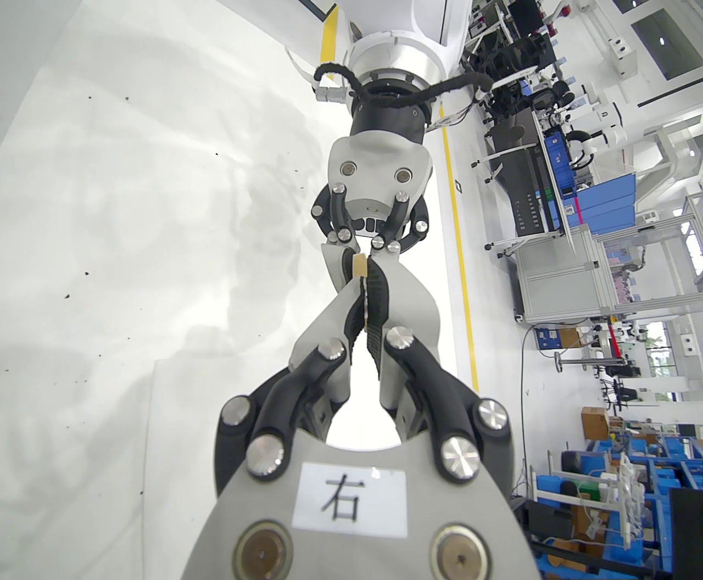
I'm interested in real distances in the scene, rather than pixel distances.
Next, the distance between the spot at column 536, row 444 and the spot at column 478, row 43. Around 18.3 ft
Please tell me the depth of the spot at column 402, row 370 as seen from the camera. Around 0.3 ft
Depth comparison between the spot at column 577, row 401 and the spot at column 536, row 444: which is farther? The spot at column 577, row 401
Is the spot at column 423, row 13 or the spot at column 478, row 43 the nearer one? The spot at column 423, row 13
Is the distance from the camera to the spot at column 463, row 232 greater than the distance to the spot at column 241, row 176? Yes
Roughly how far is the spot at column 402, row 370 from the spot at column 577, row 401 in the actual scene? Around 18.6 ft
